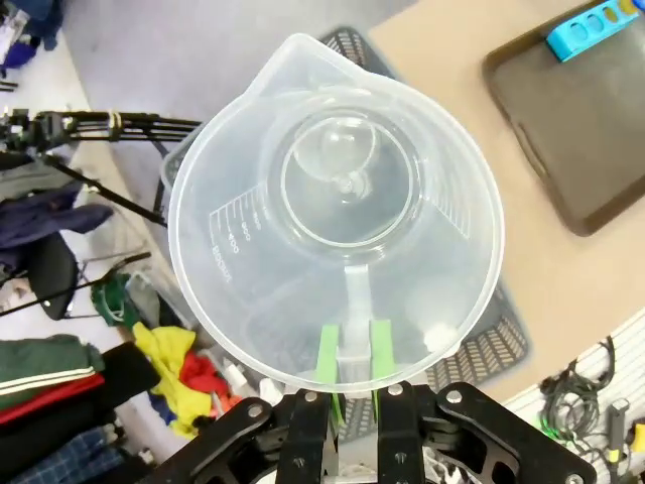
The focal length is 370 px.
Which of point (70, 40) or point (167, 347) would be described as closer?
point (167, 347)

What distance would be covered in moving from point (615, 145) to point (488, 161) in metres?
0.214

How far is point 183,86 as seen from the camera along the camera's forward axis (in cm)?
150.0

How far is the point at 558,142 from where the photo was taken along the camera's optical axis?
1.408ft

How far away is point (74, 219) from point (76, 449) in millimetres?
1082

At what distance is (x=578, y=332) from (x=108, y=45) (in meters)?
2.297

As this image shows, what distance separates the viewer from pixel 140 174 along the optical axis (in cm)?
165.0

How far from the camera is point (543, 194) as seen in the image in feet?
1.483

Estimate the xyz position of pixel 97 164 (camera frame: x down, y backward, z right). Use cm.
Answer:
(-45.5, -171.2, -124.6)

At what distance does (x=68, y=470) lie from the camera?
75.4cm

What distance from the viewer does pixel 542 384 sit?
0.607 meters

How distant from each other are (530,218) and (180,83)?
1.590 meters

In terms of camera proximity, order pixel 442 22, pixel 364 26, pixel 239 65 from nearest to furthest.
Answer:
1. pixel 442 22
2. pixel 364 26
3. pixel 239 65

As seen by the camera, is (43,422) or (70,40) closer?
(43,422)

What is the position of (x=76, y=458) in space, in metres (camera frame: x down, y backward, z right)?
(0.648, -0.804, -0.763)

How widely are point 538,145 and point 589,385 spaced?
0.523 m

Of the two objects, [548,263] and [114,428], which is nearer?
[548,263]

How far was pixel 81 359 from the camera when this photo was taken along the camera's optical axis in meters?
0.969

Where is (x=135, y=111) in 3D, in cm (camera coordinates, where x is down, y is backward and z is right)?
(-68.5, -158.8, -94.8)

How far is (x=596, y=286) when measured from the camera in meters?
0.453

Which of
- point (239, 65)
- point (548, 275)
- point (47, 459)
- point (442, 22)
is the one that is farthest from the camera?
point (239, 65)

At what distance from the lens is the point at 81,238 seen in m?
1.782

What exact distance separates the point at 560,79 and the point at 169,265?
168.7 centimetres
